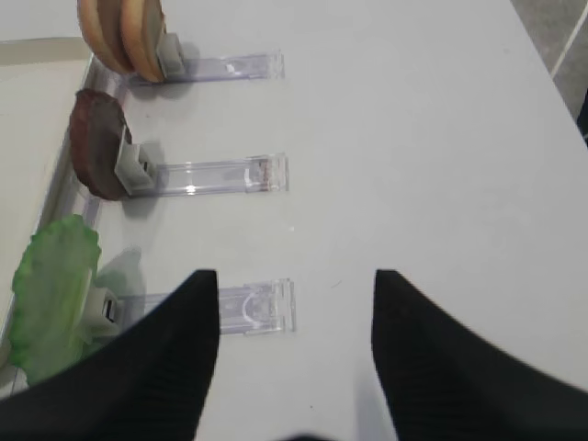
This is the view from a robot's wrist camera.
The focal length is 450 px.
Pixel (479, 176) has a depth from the camera of 39 cm.
Measured from the camera, the farther of pixel (503, 63) and pixel (448, 241) is pixel (503, 63).
Going straight from pixel (55, 216) to pixel (479, 176) covers 37 cm.
Of pixel (359, 410) and pixel (55, 216), the more remote from the camera is pixel (55, 216).
The distance from the camera to pixel (181, 25) comes out to 54 cm.
A string stretched from pixel (376, 206) to pixel (503, 63) would measure 23 cm.
The distance from the camera to pixel (376, 206) is 38 cm.
